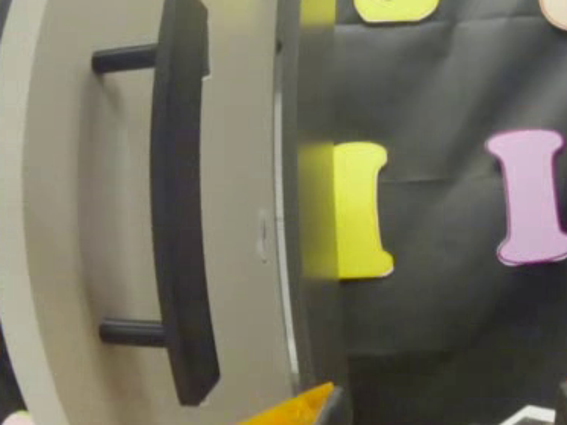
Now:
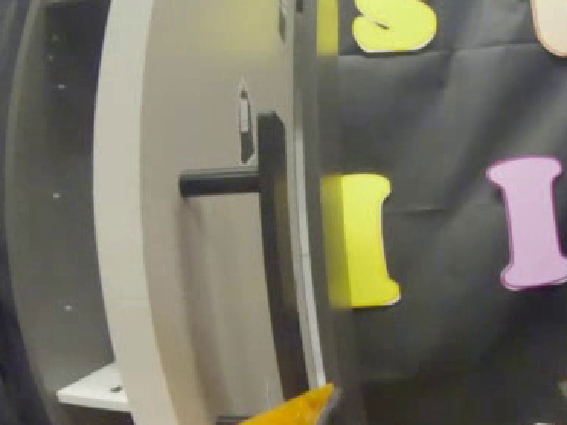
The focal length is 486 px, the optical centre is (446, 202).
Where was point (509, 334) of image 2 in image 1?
[503, 311]
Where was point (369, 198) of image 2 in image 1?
[364, 167]
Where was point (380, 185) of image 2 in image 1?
[376, 154]
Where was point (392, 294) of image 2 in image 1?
[384, 266]
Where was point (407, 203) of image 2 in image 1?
[403, 173]
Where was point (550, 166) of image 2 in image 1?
[551, 140]
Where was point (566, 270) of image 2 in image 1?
[565, 247]
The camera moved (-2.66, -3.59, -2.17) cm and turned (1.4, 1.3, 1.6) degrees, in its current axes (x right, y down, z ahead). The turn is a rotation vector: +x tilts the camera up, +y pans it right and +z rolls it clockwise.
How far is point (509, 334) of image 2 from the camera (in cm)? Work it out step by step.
Same point in image 1: (503, 311)
Lens distortion: too large to triangulate
Estimated depth ~ 87.7 cm
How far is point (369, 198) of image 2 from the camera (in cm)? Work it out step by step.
Same point in image 1: (364, 167)
Lens distortion: small
Corrected for the turn = (364, 167) rotated by (-1.4, -1.3, -1.6) degrees = (352, 181)
Parallax in x = 352 - 369 = -17 px
Pixels from centre = 352 - 446 = -94 px
Depth = (focal length * move right - pixels from centre * move ahead) / parallax = (486 * (-2.66) - (-94) * (-2.17)) / (-17) = (-1292.76 - 203.98) / (-17) = -1496.74 / (-17) = 88.0 cm
